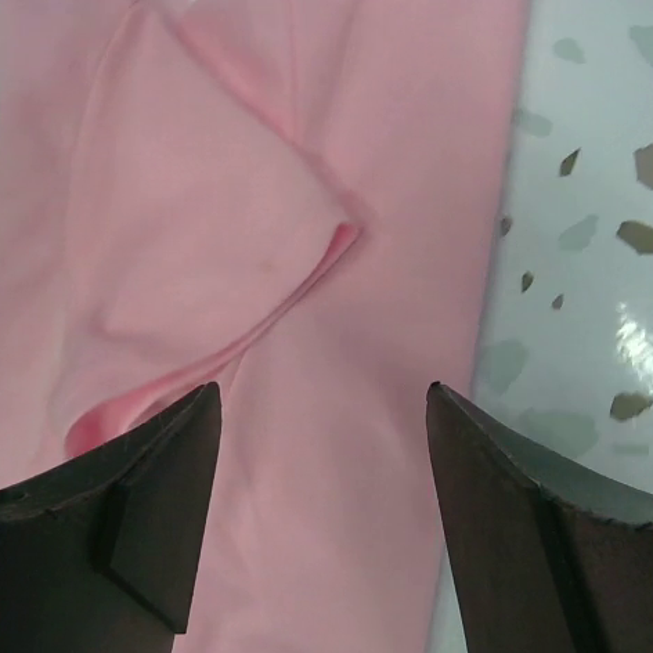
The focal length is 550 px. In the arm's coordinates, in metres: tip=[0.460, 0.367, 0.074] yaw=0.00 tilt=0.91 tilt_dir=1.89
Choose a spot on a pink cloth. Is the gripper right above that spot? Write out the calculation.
Pink cloth: pixel (241, 188)
Spot straight below the gripper: (378, 377)
Gap right in the picture ≈ -0.056 m
Gap up in the picture ≈ 0.072 m
Picture right, in the arm's axes = (cos(yaw), sin(yaw)) = (cos(0.00), sin(0.00)) = (1.000, 0.000)
Picture up, in the arm's axes = (-sin(yaw), cos(yaw)) = (0.000, 1.000)
Move = gap right * picture right + gap up * picture up = -0.056 * (1.000, 0.000) + 0.072 * (0.000, 1.000) = (-0.056, 0.072) m
New position = tip + move = (0.460, 0.367) + (-0.056, 0.072) = (0.404, 0.439) m
Distance to move = sqrt((-0.056)^2 + 0.072^2) = 0.091 m
Lined up (within 0.02 m)? 0.091 >= 0.02, so no
